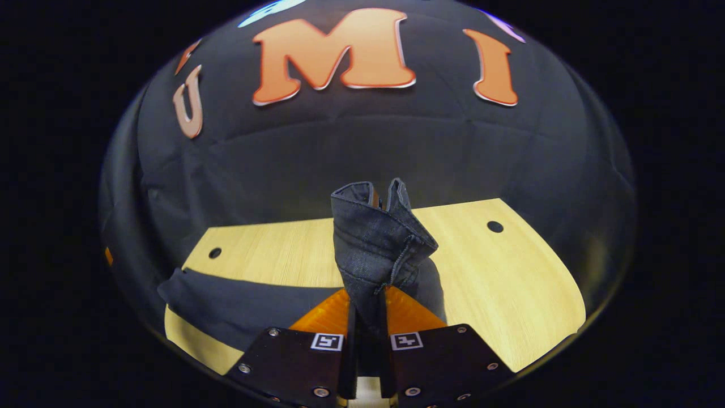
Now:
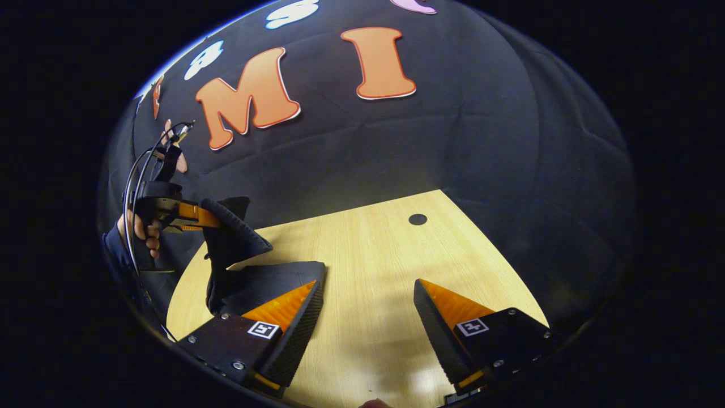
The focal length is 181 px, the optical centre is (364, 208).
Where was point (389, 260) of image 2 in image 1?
[487, 268]
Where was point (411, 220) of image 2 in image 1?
[489, 226]
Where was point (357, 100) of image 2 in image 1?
[472, 94]
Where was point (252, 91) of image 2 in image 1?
[352, 42]
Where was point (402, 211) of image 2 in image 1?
[477, 216]
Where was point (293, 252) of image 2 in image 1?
hidden
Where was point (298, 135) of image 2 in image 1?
[400, 110]
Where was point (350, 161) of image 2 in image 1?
[444, 155]
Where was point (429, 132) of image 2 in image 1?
[512, 144]
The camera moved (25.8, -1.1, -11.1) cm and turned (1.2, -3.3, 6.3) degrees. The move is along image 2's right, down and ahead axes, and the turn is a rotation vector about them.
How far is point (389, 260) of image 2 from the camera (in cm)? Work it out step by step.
Match in image 1: (487, 268)
Lens distortion: too large to triangulate
Estimated depth ≈ 41.6 cm
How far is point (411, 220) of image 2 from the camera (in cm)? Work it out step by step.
Match in image 1: (489, 226)
Lens distortion: too large to triangulate
Estimated depth ≈ 52.8 cm
